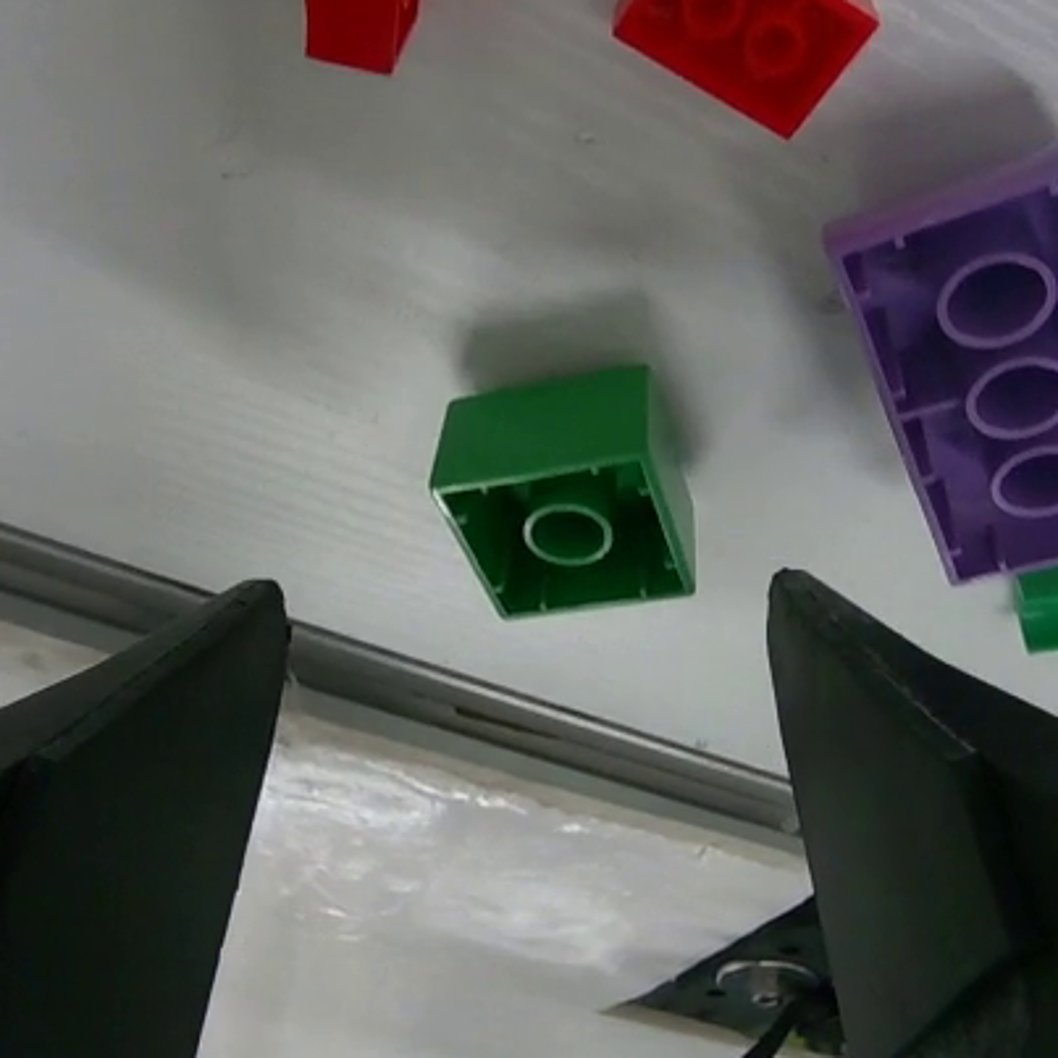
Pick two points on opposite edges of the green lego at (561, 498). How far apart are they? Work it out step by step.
True span ≈ 3.6 cm
Edges: (540, 384), (582, 609)
Span in pixels = √((582 - 540)² + (609 - 384)²) = 229 px
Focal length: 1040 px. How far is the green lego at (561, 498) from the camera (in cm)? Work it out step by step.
Depth = focal length × true span / span in pixels = 1040 × 3.6 / 229 = 16.3 cm
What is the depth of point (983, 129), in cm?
12.6
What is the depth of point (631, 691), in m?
0.22
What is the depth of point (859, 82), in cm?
12.3
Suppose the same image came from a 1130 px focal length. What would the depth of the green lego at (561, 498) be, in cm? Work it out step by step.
Depth = focal length × true span / span in pixels = 1130 × 3.6 / 229 = 17.8 cm
